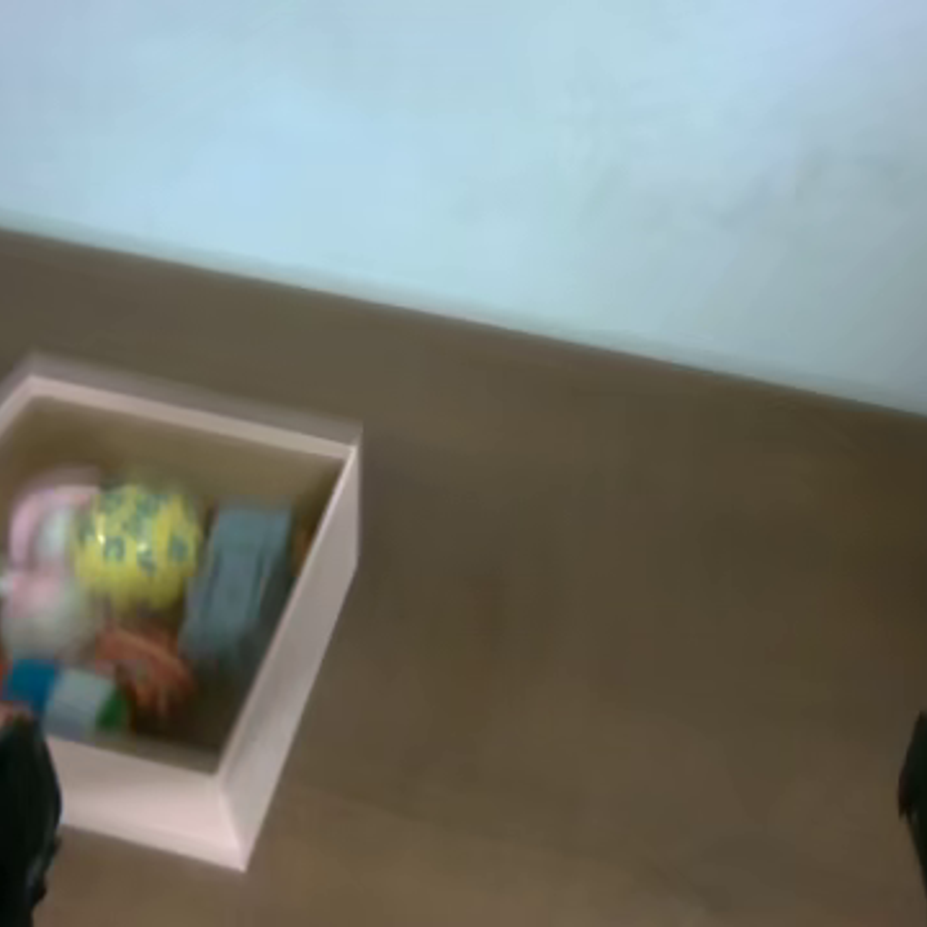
Relative to my fingers, the yellow ball is on my left.
Projected onto the approach axis, the distance from the fingertips to the yellow ball comes to 28.1cm.
